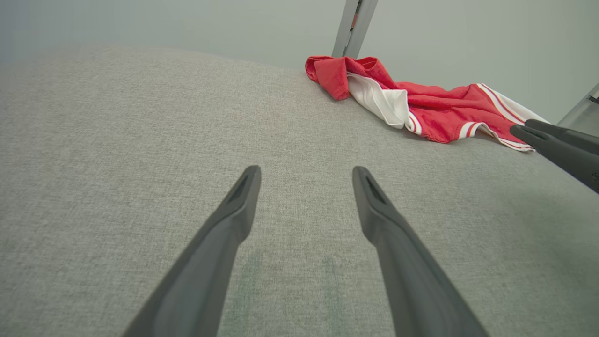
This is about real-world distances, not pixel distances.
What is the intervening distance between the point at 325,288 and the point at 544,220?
0.24 m

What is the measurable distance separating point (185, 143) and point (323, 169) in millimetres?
120

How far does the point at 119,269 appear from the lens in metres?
0.12

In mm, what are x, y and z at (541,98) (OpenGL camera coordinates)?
(908, 238, -809)

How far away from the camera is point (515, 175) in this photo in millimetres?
260

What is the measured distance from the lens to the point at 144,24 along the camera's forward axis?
1.806 ft

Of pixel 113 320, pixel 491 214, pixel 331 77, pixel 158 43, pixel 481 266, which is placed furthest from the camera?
pixel 158 43

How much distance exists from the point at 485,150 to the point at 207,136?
0.33 m

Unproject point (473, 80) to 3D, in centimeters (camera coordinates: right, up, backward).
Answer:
(57.0, 26.9, -72.9)

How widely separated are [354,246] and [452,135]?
206mm

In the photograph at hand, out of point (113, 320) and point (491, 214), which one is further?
point (491, 214)

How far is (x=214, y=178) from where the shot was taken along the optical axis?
0.17 metres

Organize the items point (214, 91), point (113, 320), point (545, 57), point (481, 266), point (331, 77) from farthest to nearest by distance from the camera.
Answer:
point (545, 57)
point (331, 77)
point (214, 91)
point (481, 266)
point (113, 320)

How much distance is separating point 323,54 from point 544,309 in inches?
25.49

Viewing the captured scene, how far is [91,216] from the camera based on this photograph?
13.7 centimetres

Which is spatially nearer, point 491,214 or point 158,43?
point 491,214

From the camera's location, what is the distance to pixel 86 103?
0.21 metres

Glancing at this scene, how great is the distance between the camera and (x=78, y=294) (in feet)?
0.36

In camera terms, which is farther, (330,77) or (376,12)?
(376,12)

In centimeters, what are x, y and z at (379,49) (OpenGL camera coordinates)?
(22.8, 32.1, -64.4)

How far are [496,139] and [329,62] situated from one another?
0.26 m

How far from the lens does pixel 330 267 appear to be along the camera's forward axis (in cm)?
14.6

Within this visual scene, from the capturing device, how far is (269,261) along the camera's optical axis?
0.464ft
